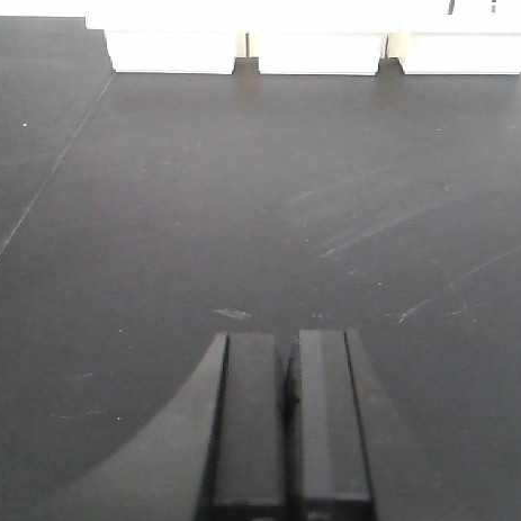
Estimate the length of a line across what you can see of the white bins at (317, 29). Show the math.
True size ≈ 14.7 cm
Opposite edges: (251, 29), (396, 29)
Apparent size = 396 − 251 = 145 px
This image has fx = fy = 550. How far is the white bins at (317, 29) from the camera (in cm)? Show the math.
Depth = focal length × true size / apparent size = 550 × 14.7 / 145 = 55.8 cm
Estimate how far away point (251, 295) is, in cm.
32.6
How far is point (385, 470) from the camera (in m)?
0.07
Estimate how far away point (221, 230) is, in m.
0.38
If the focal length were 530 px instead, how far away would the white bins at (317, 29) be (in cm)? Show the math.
Depth = focal length × true size / apparent size = 530 × 14.7 / 145 = 53.7 cm
